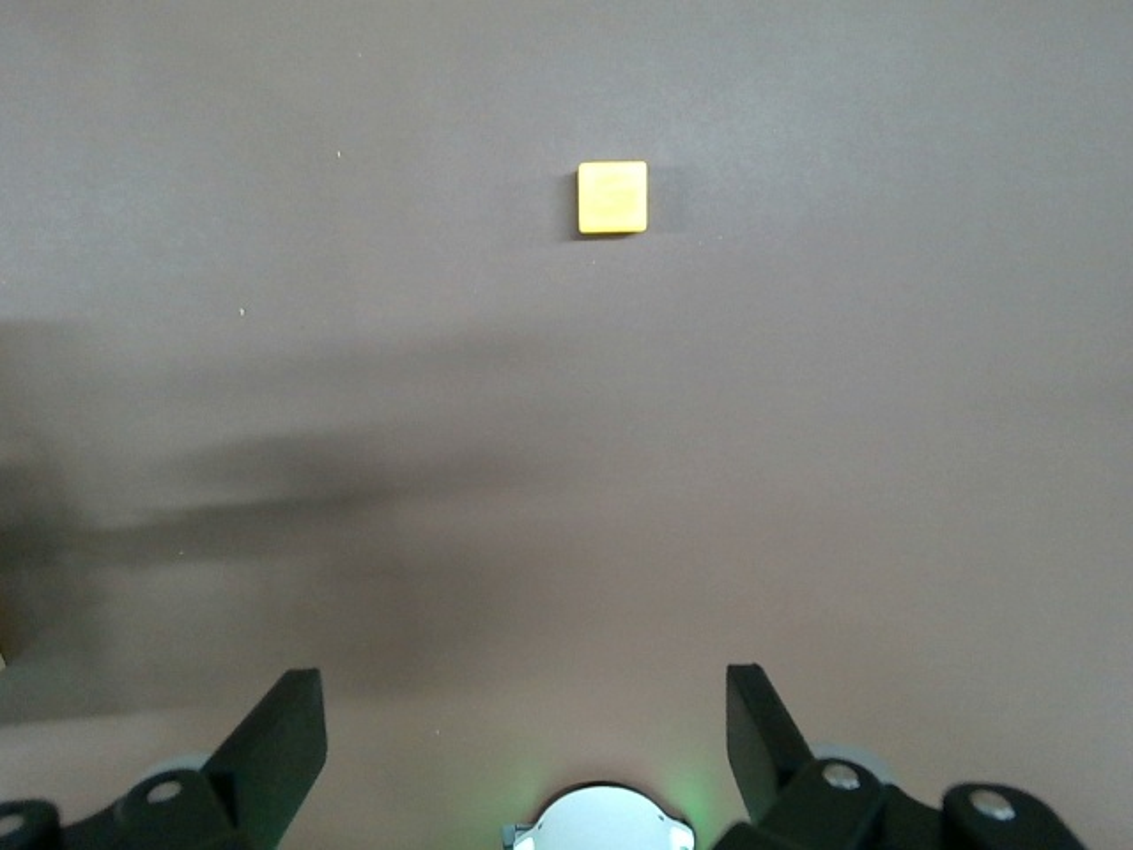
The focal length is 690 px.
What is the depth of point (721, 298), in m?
0.571
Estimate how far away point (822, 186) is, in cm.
54.6
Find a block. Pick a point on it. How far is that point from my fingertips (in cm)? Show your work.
Where the fingertips would meet: at (525, 677), depth ≈ 16.4 cm
Block: at (611, 186), depth ≈ 51.1 cm
Ahead = object depth − fingertip depth = 51.1 − 16.4 = 34.7 cm
Right of the fingertips ≈ 4.1 cm
Down from the fingertips ≈ -24.0 cm
Distance = √(ahead² + right² + down²) = √(34.7² + 4.1² + (-24.0)²) = 42.4 cm
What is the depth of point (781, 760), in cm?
11.4
